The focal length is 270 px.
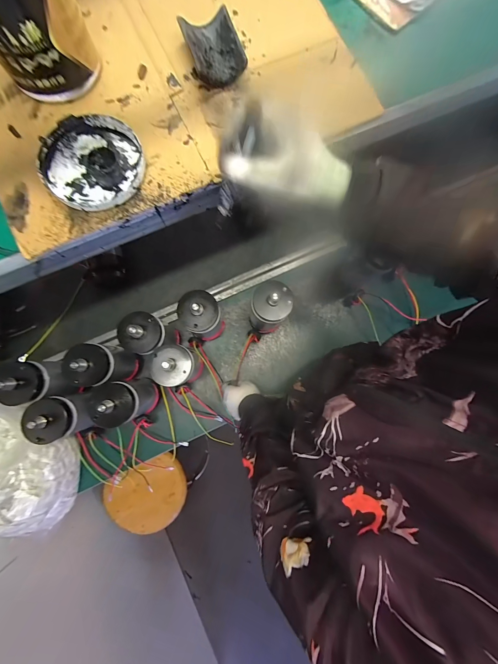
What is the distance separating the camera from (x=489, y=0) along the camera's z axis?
63.2 centimetres

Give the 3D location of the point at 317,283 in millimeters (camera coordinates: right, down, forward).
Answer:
(194, -138, 765)

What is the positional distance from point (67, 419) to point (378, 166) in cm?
63.3

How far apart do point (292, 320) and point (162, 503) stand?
31.12 inches

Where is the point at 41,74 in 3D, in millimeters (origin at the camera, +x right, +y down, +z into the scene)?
(-246, -305, 321)

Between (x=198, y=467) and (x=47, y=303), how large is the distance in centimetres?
108.8

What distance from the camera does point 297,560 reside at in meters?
0.272

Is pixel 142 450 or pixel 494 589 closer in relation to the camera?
pixel 494 589

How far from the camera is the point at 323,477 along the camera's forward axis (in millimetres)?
283

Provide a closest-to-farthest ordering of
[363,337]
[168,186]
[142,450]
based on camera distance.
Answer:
[168,186]
[142,450]
[363,337]

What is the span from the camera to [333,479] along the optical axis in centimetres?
27.4

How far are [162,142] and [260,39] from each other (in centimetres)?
20.9

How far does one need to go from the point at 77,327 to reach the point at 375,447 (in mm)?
776

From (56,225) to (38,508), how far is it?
573 millimetres

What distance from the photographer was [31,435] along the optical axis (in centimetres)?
47.7

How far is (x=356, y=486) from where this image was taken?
25.2 centimetres

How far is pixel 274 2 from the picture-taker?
399mm

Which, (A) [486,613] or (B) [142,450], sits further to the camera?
(B) [142,450]

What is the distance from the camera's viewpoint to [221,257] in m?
0.773

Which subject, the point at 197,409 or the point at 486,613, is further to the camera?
the point at 197,409

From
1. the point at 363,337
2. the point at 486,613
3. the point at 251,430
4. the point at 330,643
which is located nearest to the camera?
the point at 486,613

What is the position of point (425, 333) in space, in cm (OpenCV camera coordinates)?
(20.8, 0.1, 32.0)

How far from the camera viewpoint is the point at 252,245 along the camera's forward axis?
31.32 inches
